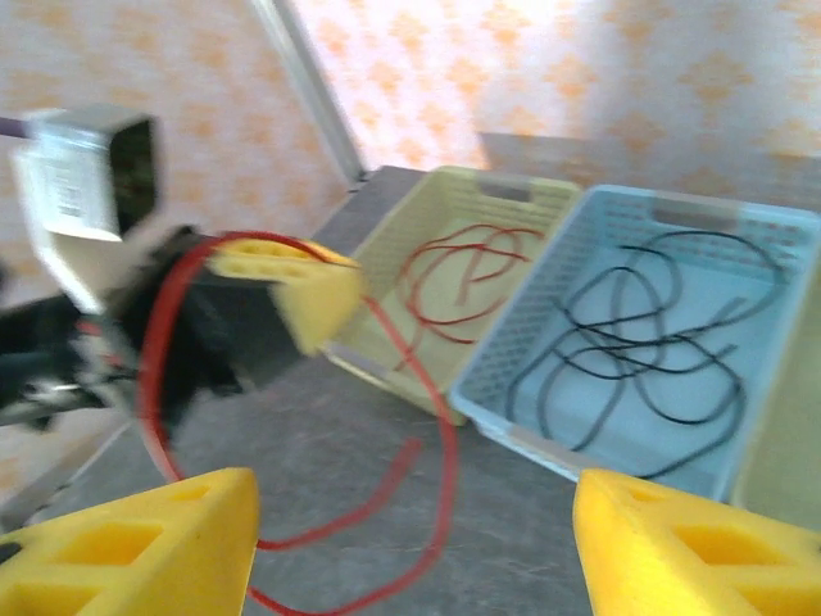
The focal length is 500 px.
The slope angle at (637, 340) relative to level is 6 degrees.
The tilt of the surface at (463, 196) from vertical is 4 degrees.
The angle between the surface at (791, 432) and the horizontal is 2 degrees.
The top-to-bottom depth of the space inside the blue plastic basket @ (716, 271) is 8.1 centimeters.
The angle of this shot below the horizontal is 45 degrees.
